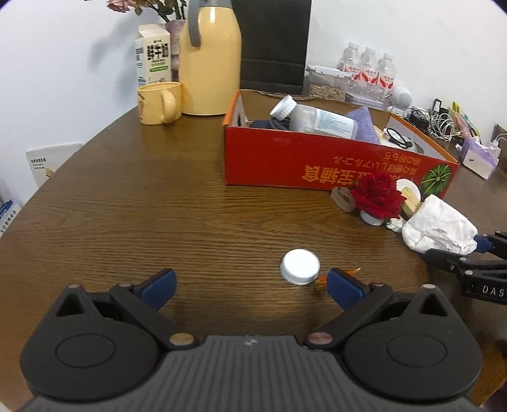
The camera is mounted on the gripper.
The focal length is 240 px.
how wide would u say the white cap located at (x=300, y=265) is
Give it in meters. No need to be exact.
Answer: approximately 0.03 meters
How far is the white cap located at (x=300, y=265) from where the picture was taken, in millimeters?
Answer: approximately 174 millimeters
